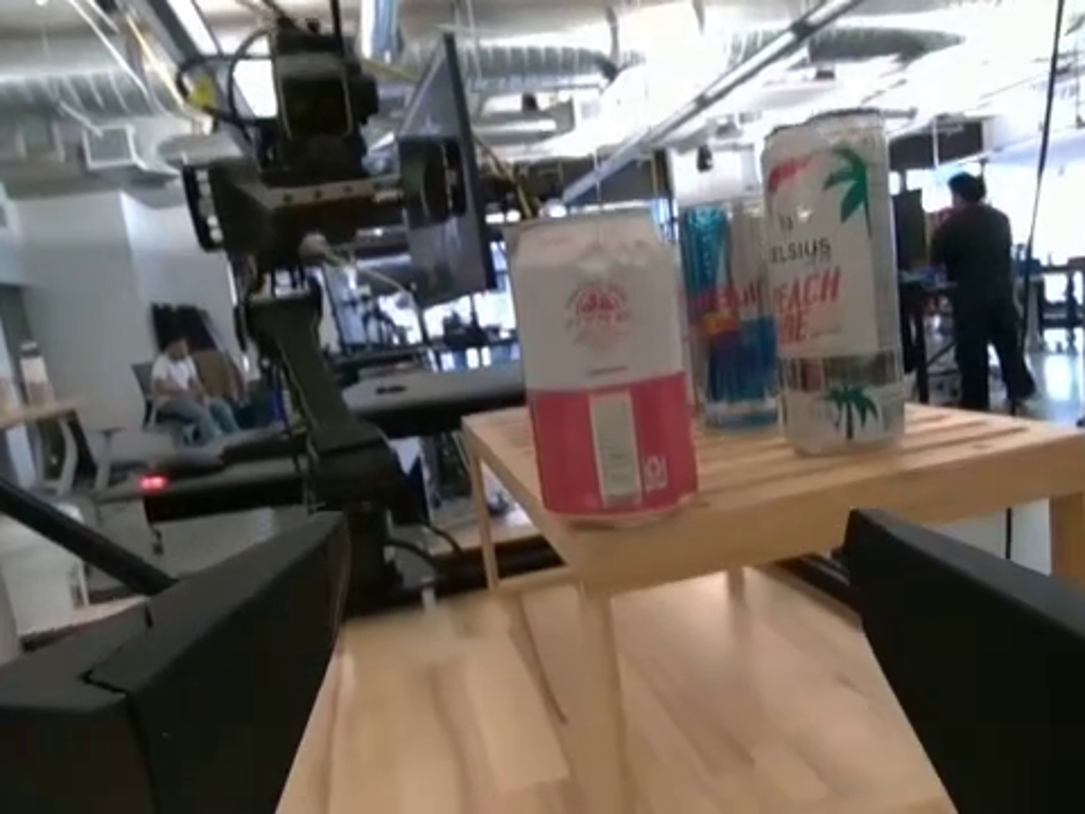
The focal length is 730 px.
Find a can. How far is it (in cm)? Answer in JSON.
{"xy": [826, 157], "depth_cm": 32.6}
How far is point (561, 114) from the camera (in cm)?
481.7
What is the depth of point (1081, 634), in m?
0.067
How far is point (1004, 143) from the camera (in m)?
4.886
